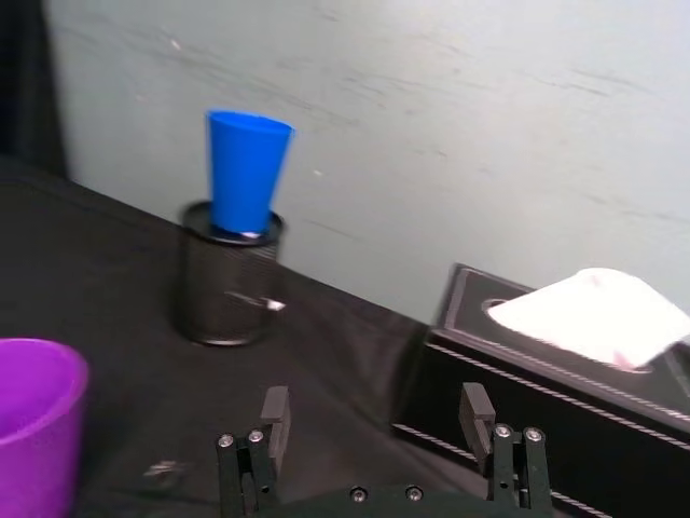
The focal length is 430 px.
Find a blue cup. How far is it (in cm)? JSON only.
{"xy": [248, 142], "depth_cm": 29.1}
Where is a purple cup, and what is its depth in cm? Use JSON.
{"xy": [44, 377], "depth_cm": 20.8}
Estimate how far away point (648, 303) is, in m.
0.289
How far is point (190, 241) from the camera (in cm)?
31.7
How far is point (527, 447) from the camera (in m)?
0.131
